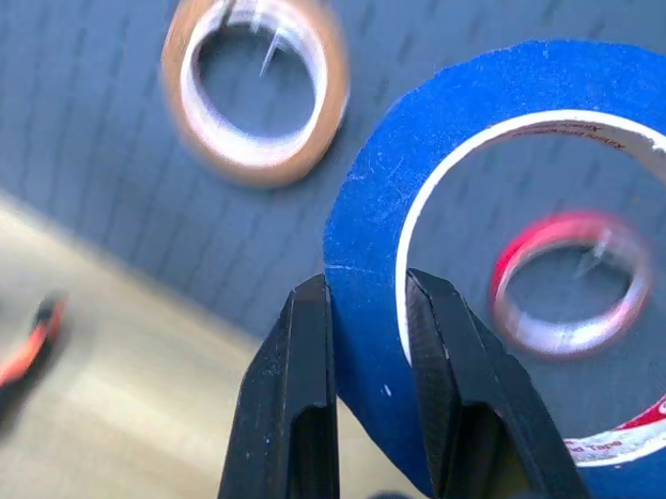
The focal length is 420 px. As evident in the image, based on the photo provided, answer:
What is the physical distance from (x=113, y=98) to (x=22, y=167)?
0.095 metres

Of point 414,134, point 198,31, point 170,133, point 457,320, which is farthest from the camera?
point 170,133

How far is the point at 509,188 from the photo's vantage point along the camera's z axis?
235 millimetres

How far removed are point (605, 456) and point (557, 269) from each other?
0.177 meters

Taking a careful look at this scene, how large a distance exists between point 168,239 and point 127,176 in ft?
0.161

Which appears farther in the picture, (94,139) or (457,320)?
(94,139)

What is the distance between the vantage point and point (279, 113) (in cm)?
23.3

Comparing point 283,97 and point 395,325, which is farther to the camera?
point 283,97

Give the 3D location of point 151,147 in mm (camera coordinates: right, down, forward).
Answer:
(-112, -63, 258)

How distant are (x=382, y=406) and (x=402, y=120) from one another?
2.48 inches

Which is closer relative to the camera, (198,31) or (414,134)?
(414,134)

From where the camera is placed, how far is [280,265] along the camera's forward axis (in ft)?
0.938

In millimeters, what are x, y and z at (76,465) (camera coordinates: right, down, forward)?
(-145, 122, 234)

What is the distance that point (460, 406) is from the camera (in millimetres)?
63

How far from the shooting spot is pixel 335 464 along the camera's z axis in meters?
0.065

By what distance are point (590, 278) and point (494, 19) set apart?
15.6 cm

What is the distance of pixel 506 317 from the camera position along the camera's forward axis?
268 millimetres

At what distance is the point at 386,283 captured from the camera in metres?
0.089

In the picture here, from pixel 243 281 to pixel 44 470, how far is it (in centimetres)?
15.4

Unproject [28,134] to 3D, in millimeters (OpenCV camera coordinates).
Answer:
(-198, -75, 269)

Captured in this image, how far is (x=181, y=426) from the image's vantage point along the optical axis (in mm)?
279

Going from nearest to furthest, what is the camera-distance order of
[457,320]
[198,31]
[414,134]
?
[457,320]
[414,134]
[198,31]

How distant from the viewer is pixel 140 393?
281mm
